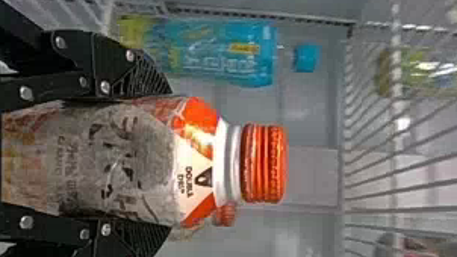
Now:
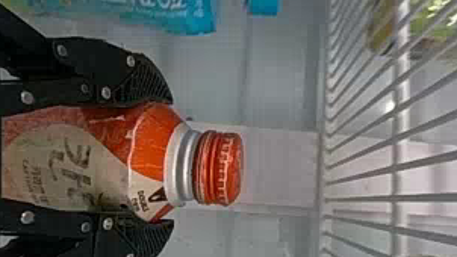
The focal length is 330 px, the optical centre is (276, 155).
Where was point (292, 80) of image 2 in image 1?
[317, 110]
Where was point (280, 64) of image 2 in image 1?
[307, 98]
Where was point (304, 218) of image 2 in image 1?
[330, 214]
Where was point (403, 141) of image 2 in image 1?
[398, 155]
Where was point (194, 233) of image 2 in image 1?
[246, 228]
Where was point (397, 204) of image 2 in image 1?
[396, 194]
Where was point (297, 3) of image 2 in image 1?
[318, 51]
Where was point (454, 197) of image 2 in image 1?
[425, 184]
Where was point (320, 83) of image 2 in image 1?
[337, 112]
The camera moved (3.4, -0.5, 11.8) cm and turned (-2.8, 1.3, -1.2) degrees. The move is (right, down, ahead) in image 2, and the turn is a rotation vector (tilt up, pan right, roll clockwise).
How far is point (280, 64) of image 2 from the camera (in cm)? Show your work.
Same point in image 1: (307, 98)
Lens distortion: small
Corrected for the turn = (307, 98) rotated by (2.8, -1.3, 1.2) degrees = (301, 82)
Parallax in x = 301 - 280 = 21 px
Pixels from centre = 301 - 276 = 25 px
Depth = (focal length * move right - pixels from centre * move ahead) / parallax = (330 * 3.4 - 25 * 11.8) / 21 = (1122 - 295) / 21 = 827 / 21 = 39.4 cm
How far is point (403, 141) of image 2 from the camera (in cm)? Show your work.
Same point in image 1: (398, 155)
Lens distortion: small
Corrected for the turn = (398, 155) rotated by (2.8, -1.3, 1.2) degrees = (390, 141)
Parallax in x = 390 - 403 = -13 px
Pixels from centre = 390 - 276 = 114 px
Depth = (focal length * move right - pixels from centre * move ahead) / parallax = (330 * 3.4 - 114 * 11.8) / (-13) = (1122 - 1345.2) / (-13) = -223.2 / (-13) = 17.2 cm
